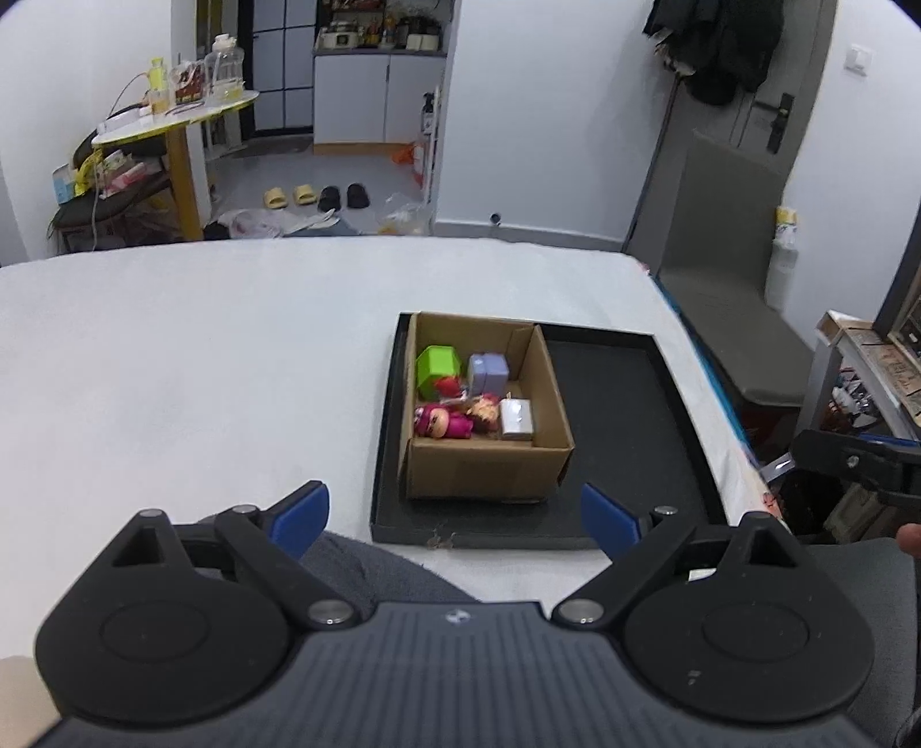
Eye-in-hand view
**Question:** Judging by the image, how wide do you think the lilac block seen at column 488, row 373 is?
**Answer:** 4.7 cm

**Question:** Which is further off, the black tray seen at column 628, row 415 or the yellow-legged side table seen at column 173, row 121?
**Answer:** The yellow-legged side table

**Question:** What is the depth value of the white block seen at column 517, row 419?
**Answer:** 47.5 cm

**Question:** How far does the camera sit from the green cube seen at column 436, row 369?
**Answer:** 48.1 cm

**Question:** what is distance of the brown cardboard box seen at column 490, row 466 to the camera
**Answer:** 37.6 cm

